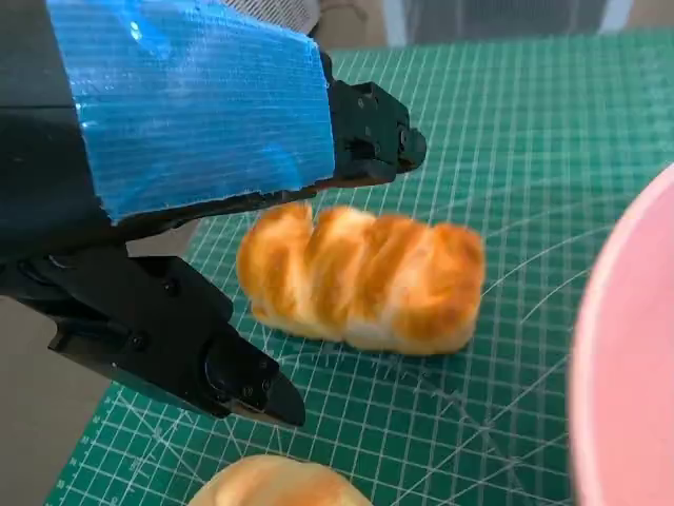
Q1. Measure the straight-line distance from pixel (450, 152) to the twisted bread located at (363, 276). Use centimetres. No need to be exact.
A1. 12

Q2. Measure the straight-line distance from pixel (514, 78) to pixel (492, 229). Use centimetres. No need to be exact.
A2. 13

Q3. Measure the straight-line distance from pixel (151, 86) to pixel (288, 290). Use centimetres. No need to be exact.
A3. 13

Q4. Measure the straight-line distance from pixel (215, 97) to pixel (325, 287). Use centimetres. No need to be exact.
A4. 12

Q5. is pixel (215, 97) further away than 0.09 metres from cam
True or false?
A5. false

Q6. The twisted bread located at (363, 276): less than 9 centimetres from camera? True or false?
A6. false

